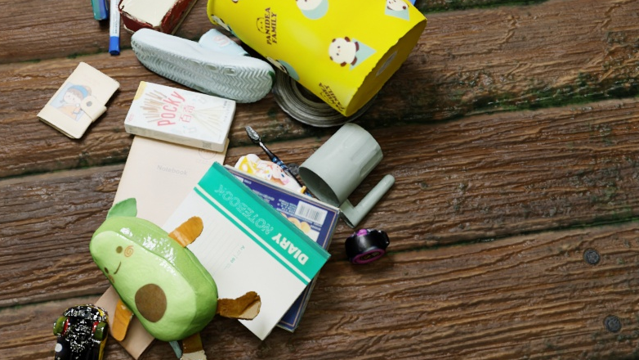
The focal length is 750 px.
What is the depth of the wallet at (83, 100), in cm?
118.4
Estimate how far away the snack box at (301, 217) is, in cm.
105.6
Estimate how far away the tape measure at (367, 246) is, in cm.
108.1
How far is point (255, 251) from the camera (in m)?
1.025
